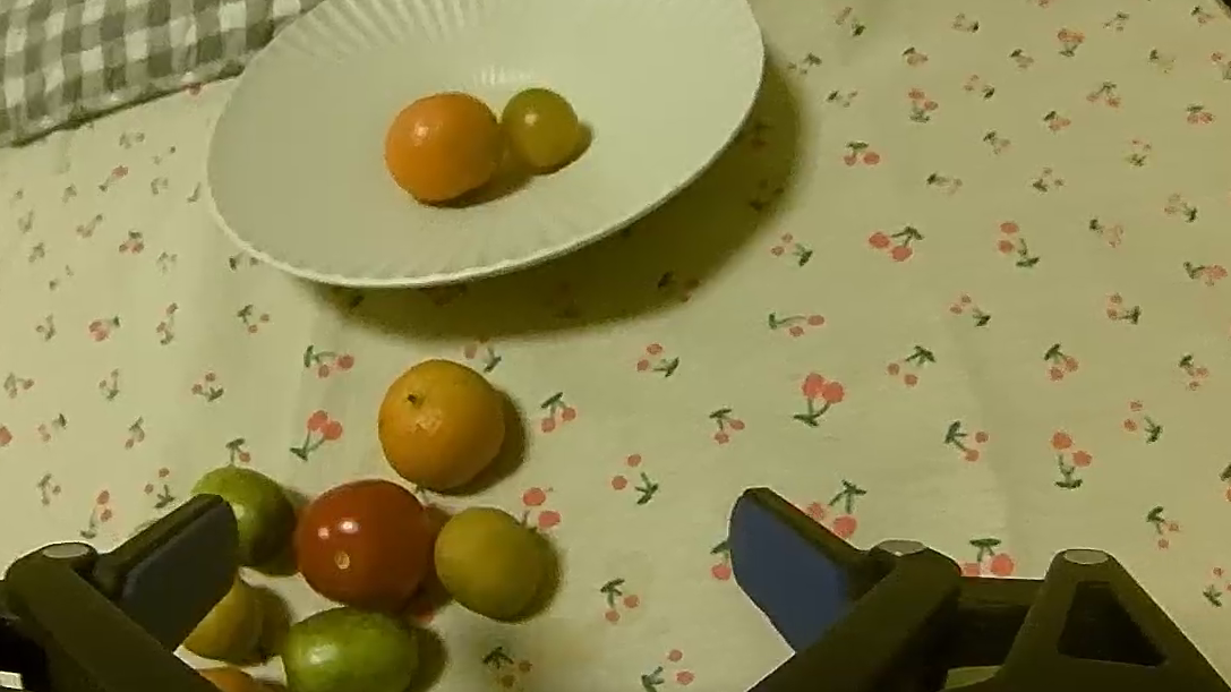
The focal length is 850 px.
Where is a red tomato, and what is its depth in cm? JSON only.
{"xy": [364, 536], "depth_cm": 20.4}
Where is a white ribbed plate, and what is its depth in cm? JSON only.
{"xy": [641, 35], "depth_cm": 32.5}
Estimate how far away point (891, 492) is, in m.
0.201
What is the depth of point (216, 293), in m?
0.313
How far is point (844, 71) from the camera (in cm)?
31.5
